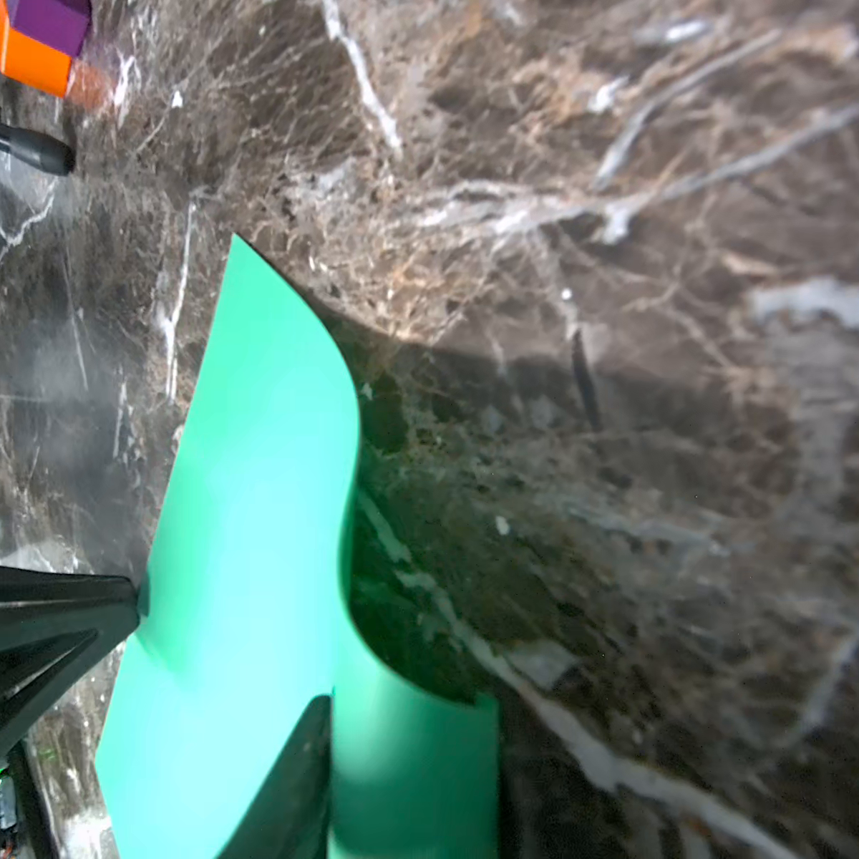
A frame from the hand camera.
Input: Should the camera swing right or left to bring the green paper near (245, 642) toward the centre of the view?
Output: Left
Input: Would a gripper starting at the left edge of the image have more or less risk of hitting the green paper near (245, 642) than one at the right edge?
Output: More
